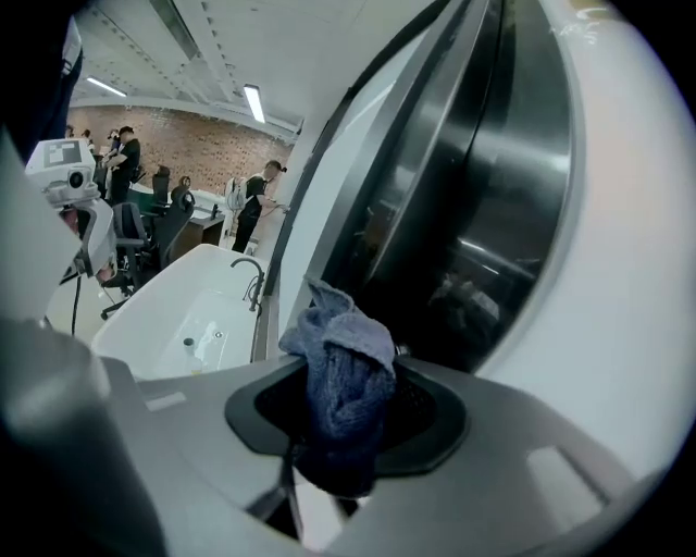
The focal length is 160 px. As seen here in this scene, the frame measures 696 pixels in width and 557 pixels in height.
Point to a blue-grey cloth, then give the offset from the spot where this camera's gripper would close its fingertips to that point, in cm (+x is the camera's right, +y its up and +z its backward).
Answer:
(342, 381), offset (0.3, -0.8, 2.3)

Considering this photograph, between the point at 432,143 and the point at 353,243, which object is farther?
the point at 353,243

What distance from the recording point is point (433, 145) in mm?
87

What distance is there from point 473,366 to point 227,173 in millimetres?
3959

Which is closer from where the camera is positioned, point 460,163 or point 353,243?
point 460,163

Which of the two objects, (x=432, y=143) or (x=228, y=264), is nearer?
(x=432, y=143)

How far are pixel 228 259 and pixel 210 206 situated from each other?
2187 mm

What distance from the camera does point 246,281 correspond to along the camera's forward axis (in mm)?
1368

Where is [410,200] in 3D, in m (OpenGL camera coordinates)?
(0.040, 0.048, -0.097)

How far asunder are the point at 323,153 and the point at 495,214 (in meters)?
1.706

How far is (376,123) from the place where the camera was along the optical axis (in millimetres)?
139

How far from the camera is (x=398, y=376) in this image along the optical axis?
8.3cm

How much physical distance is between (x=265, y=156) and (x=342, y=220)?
12.241 feet

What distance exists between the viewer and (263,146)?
2491mm

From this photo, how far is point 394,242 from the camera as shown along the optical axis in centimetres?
10.5

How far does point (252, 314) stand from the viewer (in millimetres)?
895

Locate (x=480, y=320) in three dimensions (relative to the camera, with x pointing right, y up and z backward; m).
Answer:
(0.069, -0.024, -0.071)

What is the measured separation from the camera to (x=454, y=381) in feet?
0.203
